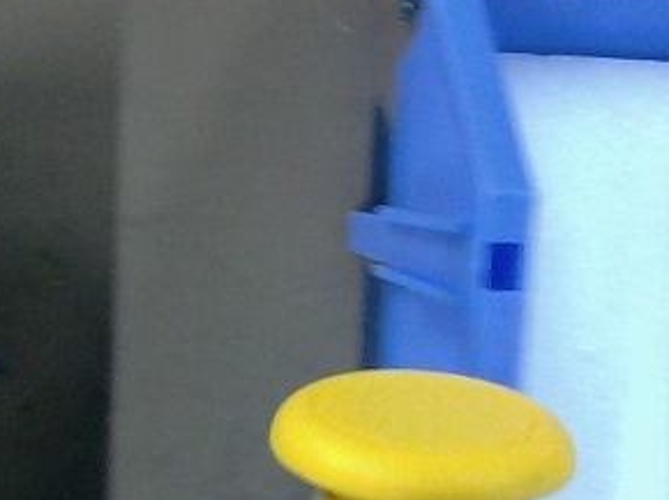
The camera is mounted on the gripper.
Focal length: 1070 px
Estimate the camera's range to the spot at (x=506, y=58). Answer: approx. 0.345 metres
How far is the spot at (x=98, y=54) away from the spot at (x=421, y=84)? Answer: approx. 0.103 metres
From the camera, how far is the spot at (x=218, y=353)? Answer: approx. 0.348 metres
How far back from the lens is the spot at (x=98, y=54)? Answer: approx. 0.334 metres
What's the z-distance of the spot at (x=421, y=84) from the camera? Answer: approx. 0.310 metres
